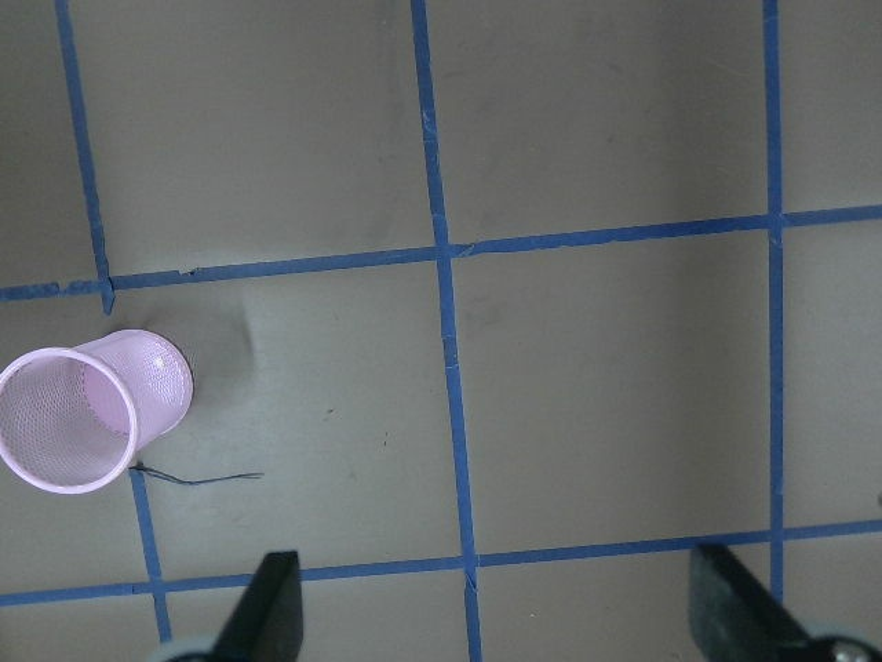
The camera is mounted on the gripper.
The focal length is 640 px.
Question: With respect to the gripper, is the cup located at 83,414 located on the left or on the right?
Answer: left

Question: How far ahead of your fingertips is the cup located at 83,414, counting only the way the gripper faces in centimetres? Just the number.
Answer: 29.5

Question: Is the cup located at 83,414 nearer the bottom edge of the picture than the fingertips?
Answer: no

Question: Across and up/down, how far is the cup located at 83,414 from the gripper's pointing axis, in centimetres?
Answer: left 27.1, then down 3.5

